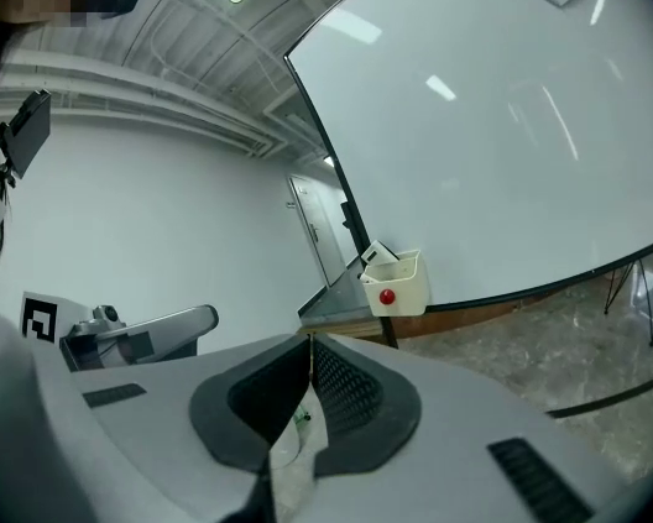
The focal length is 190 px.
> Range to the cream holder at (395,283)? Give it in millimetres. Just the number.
359
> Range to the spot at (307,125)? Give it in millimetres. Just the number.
2129
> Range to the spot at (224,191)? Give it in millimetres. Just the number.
1688
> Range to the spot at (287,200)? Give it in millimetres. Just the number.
2682
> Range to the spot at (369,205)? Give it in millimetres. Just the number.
448
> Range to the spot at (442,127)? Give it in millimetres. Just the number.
295
